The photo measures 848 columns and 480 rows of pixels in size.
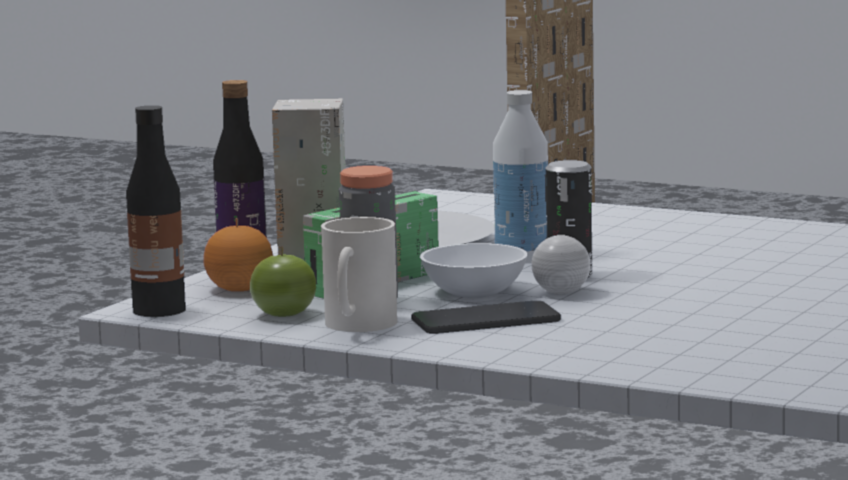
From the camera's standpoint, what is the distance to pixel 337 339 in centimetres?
248.3

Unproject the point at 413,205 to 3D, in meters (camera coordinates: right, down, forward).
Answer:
(-0.012, -0.040, 2.728)

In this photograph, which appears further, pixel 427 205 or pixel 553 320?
pixel 427 205

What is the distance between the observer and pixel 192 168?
7.846m

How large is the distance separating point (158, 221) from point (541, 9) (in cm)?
286.4

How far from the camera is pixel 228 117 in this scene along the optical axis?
2.743 metres

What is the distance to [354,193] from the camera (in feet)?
8.474

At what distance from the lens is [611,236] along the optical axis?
2940 mm

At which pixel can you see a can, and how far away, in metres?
[570,202], 2.688 metres

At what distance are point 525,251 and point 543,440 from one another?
7.057 ft

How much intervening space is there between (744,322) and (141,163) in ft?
2.234

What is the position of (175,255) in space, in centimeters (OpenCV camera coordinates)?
(-27.6, 1.7, 259.4)

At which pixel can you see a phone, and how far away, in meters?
[485, 317], 2.525 meters

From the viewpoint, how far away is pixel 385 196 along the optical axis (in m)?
2.589

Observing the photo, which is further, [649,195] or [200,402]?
[649,195]

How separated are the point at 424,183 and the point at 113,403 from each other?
2510mm

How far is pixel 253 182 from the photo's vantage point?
2749 mm

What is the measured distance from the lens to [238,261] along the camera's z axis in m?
2.664

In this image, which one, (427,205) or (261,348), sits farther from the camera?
(427,205)
